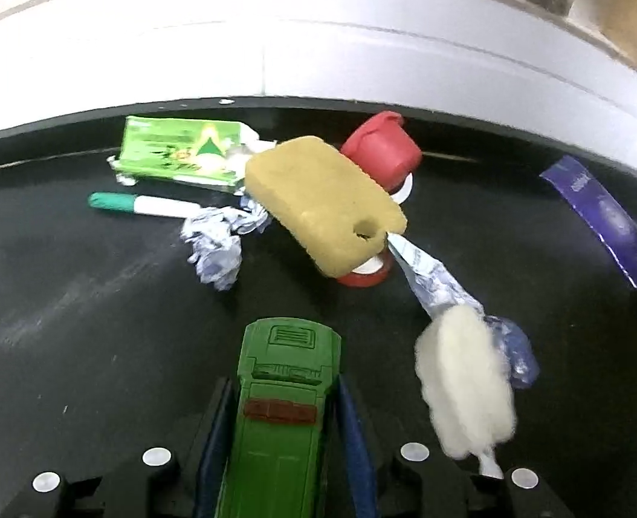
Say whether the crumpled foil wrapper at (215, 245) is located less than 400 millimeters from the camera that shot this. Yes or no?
yes
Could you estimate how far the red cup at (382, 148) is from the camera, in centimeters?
roughly 25.7 centimeters
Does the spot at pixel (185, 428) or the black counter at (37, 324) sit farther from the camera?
the black counter at (37, 324)
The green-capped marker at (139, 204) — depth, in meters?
roughly 0.261 meters
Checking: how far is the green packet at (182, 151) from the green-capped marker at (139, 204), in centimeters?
roughly 5.5 centimeters
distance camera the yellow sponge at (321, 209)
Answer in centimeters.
roughly 22.5 centimeters
